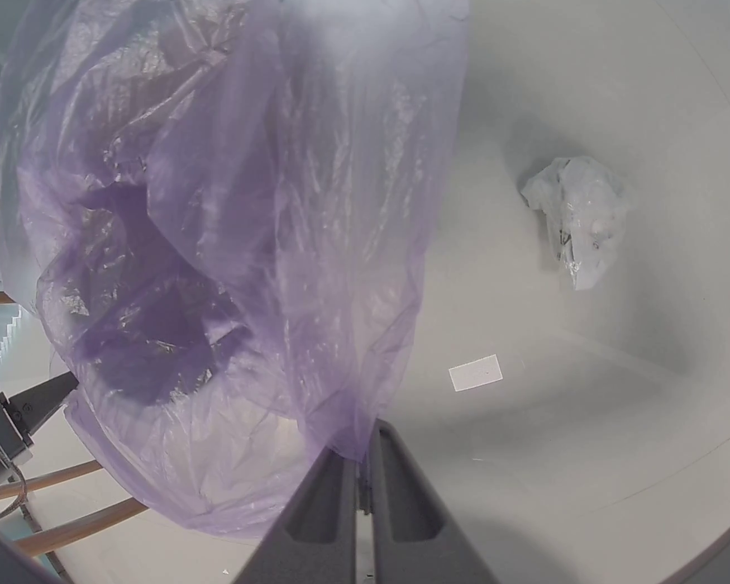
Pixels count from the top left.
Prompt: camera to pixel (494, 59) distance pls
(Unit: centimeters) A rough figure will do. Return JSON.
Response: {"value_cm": 27}

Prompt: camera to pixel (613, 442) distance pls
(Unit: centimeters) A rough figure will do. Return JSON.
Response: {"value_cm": 24}

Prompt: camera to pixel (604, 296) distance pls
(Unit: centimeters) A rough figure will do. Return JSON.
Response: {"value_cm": 25}

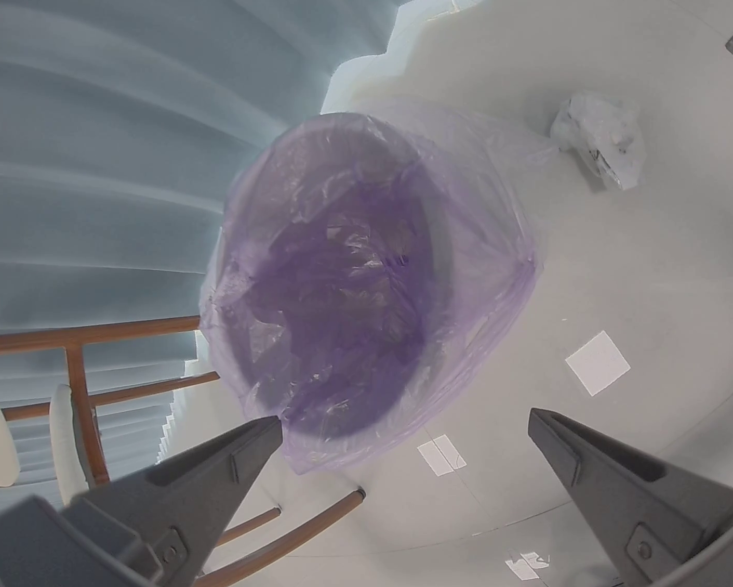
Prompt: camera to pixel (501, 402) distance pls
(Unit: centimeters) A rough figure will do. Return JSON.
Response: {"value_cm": 31}

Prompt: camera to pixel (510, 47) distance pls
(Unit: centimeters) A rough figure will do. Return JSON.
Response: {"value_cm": 27}

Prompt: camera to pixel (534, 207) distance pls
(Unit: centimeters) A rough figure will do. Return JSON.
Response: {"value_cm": 28}

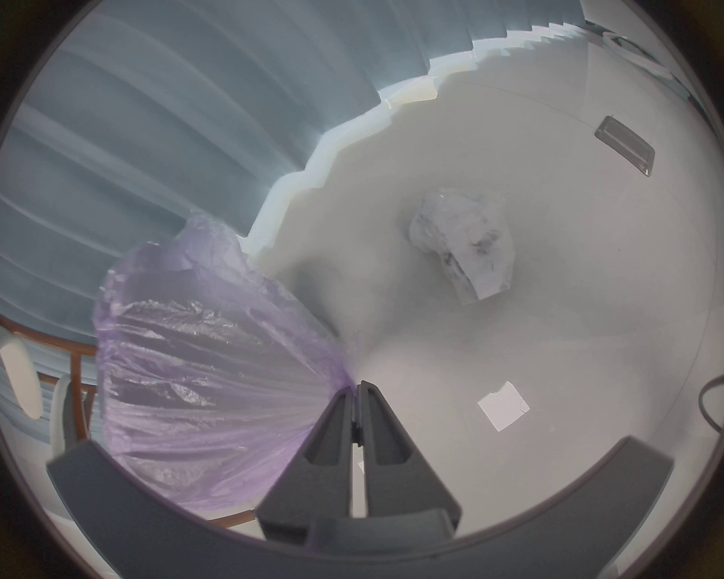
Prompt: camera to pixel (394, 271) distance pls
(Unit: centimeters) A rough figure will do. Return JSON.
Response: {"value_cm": 25}

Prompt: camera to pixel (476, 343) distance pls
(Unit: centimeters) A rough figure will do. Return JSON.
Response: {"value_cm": 18}

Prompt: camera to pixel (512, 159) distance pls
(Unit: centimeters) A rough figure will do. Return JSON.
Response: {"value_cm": 20}

